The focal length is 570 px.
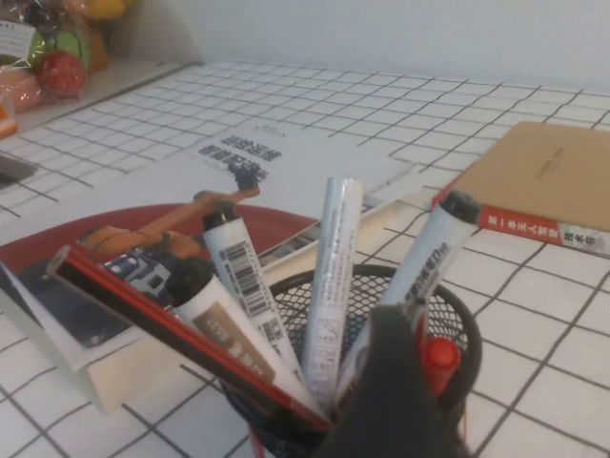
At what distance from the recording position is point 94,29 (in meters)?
1.110

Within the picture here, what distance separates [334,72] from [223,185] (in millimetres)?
463

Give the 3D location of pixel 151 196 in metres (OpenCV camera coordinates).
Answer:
(-0.119, -0.032, 0.468)

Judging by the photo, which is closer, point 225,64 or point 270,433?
point 270,433

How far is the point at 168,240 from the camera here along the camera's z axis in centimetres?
40.4

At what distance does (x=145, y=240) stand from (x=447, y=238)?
0.875ft

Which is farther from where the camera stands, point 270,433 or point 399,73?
point 399,73

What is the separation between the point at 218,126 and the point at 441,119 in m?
0.270

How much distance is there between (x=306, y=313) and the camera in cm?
23.8

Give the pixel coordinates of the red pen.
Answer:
[440,364]

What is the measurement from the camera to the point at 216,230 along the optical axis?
0.202m

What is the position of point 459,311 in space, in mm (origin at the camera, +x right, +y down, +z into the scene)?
(58, 27, 207)

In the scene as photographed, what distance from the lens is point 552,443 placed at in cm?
26.8

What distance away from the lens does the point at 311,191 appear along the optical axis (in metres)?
0.441

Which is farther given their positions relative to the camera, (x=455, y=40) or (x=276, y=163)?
(x=455, y=40)

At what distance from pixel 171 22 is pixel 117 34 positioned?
19.4 cm

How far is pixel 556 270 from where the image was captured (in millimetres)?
380

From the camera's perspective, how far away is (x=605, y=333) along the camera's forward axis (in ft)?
1.066
